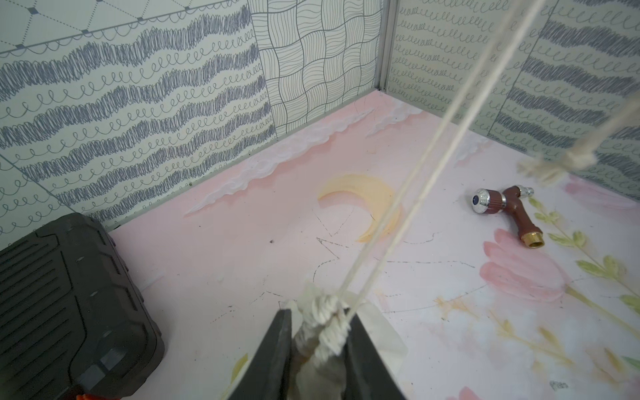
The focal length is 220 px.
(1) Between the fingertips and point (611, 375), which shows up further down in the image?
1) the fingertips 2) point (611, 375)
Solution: 2
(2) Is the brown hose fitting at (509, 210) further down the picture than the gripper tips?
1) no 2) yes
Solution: 1
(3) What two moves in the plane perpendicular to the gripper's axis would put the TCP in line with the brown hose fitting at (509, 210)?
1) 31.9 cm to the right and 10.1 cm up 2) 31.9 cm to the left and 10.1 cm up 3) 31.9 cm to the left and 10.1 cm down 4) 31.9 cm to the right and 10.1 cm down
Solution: 4
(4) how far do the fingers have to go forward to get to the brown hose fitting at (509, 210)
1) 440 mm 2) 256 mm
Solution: 2
